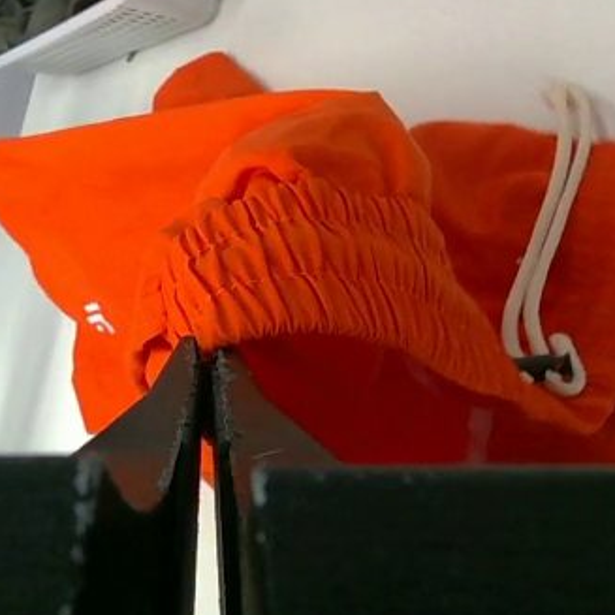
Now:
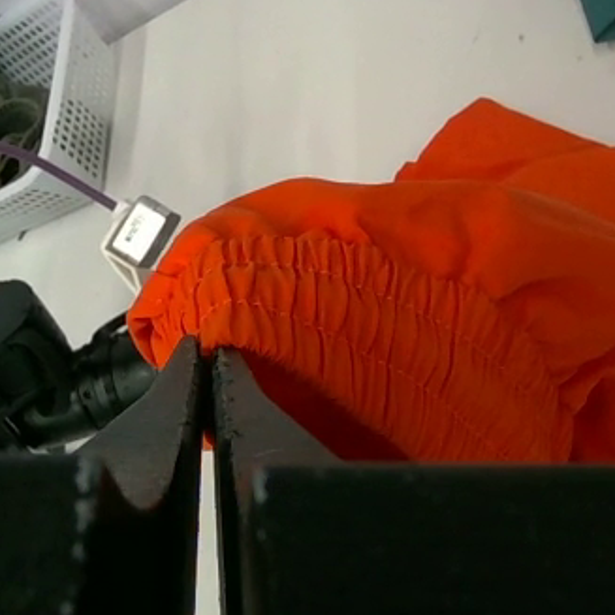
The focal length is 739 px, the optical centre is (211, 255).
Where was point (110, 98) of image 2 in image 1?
out of view
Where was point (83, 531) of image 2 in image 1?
on the gripper
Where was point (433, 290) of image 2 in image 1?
moved
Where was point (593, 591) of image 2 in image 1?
on the gripper
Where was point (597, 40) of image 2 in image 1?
out of view
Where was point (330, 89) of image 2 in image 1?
out of view
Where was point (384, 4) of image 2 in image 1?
out of view
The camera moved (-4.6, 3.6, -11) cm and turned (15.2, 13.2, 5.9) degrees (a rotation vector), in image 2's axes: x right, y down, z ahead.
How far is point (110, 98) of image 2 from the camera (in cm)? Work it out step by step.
Same point in image 1: out of view, so can't triangulate
Estimated depth: about 80.2 cm
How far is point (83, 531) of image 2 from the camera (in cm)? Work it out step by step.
Same point in image 1: it moves with the camera, so can't triangulate
Estimated depth: about 3.8 cm
